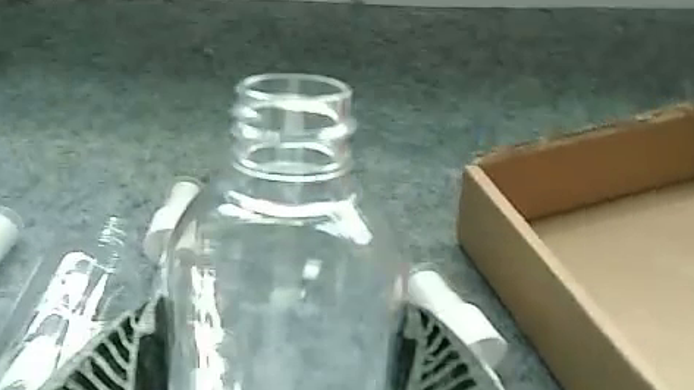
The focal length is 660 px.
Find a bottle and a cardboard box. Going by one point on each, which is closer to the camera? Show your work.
Bottle: at (288, 279), depth ≈ 10.2 cm
Cardboard box: at (594, 229), depth ≈ 28.2 cm
Compare the depths: 10.2 < 28.2
Answer: bottle
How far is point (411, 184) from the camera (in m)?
0.311
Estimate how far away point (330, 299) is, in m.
0.103
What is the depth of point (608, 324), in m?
0.198
